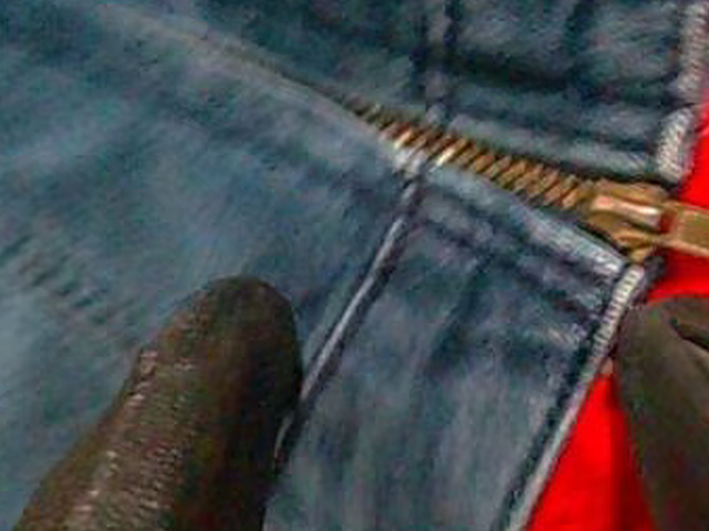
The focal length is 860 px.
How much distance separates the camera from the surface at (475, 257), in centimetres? 11.0 centimeters
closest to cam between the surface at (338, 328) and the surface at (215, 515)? The surface at (215, 515)
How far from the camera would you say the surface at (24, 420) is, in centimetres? 12.2 centimeters
